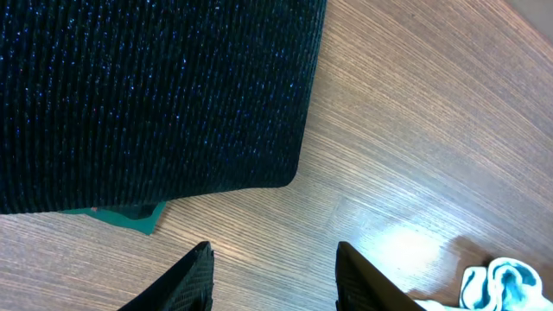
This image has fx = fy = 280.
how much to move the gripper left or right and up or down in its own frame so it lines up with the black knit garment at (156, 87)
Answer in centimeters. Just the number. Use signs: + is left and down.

[4.3, -5.0]

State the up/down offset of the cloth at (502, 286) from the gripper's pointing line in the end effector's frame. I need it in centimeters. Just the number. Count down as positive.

22.1

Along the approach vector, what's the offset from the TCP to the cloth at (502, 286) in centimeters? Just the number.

16.5

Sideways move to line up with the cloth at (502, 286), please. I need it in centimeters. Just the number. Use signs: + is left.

-27.7

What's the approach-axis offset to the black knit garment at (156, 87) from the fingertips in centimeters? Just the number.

3.2

